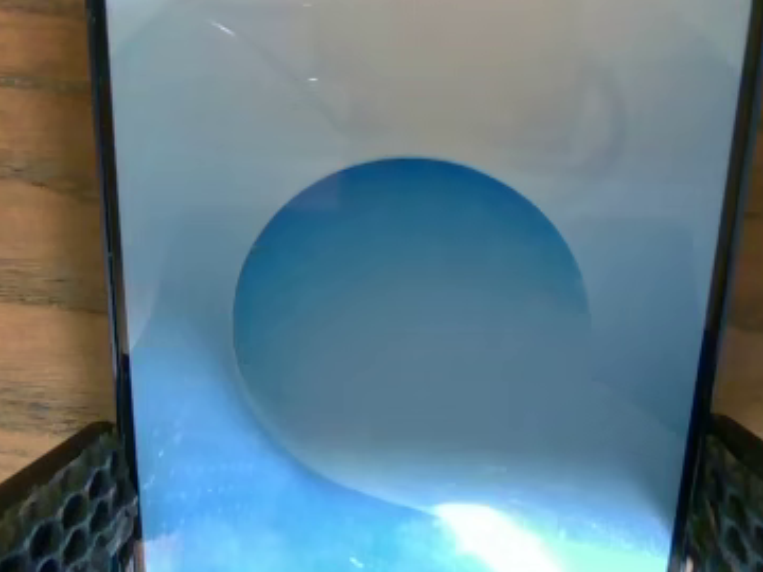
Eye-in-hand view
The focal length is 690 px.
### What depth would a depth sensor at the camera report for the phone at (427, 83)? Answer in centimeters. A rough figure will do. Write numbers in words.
Seven centimetres

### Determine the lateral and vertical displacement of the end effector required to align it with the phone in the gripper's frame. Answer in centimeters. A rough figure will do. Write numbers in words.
Right zero centimetres, then up five centimetres

